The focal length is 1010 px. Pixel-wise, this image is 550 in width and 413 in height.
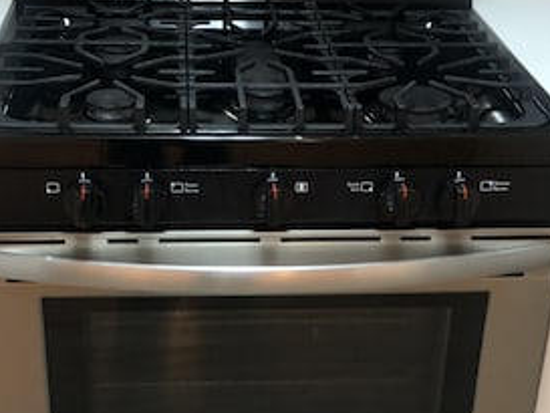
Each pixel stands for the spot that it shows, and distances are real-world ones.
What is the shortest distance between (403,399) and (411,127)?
382 mm

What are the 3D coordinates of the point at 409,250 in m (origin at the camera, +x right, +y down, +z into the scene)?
(0.16, 0.05, 1.23)

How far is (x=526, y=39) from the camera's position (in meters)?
1.53

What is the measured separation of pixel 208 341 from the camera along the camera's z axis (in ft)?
4.17

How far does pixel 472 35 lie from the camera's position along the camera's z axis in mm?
1520

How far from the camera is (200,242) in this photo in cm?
120

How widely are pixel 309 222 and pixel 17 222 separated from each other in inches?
13.5

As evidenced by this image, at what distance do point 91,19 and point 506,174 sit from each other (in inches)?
26.3

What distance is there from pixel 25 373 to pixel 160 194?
30 centimetres

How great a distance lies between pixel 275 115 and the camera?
3.98 ft

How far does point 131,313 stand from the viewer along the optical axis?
124 cm

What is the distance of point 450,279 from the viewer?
1.21 m

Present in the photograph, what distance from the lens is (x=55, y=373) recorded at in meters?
1.26

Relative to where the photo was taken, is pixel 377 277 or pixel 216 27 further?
pixel 216 27

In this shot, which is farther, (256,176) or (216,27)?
(216,27)

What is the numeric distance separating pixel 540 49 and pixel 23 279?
810 millimetres

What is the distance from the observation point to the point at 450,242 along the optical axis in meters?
1.24

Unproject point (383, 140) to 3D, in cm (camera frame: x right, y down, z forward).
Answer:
(13, -8, 117)

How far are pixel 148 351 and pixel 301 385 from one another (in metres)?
0.21

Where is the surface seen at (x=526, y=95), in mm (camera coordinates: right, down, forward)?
(318, -140, 1291)
